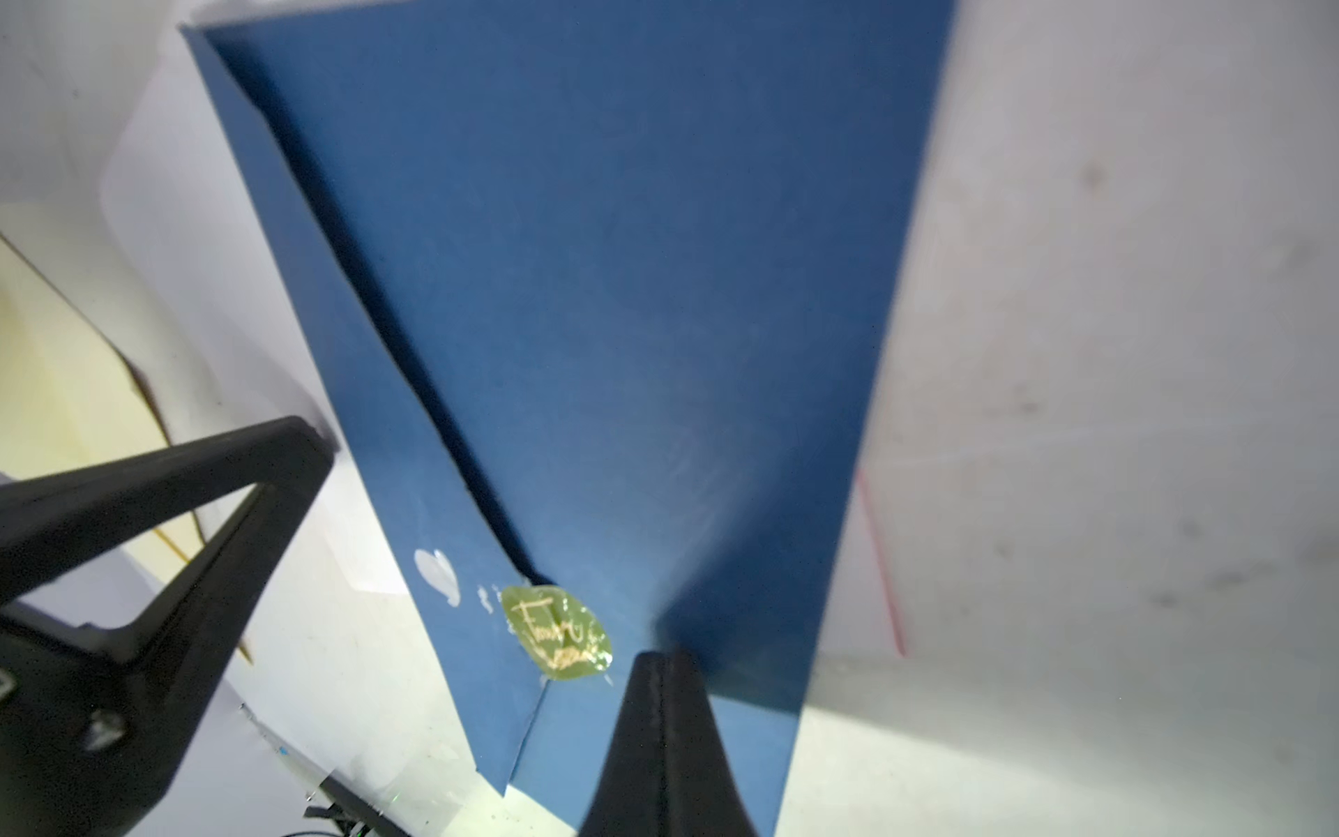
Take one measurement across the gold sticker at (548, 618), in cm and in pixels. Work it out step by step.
Actual size ≈ 2.7 cm
Endpoints: (523, 586), (592, 675)
Apparent size = √((592 − 523)² + (675 − 586)²) = 113 px
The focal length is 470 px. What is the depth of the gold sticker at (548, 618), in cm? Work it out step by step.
Distance = focal length × actual size ÷ apparent size = 470 × 2.7 ÷ 113 = 11.2 cm
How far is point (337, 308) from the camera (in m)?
0.094
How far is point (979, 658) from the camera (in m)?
0.066
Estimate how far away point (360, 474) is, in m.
0.126
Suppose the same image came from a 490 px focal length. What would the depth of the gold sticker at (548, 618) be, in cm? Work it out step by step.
Distance = focal length × actual size ÷ apparent size = 490 × 2.7 ÷ 113 = 11.7 cm
